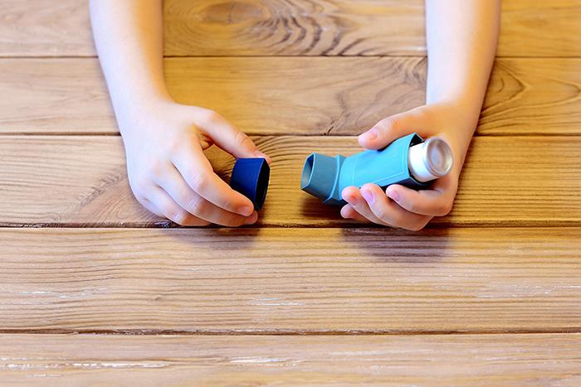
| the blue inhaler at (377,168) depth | 0.467 meters |
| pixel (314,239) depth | 0.502 meters |
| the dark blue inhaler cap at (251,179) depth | 0.484 meters |
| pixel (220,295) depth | 0.486 meters |
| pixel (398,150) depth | 0.454 meters |
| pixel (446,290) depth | 0.488 meters |
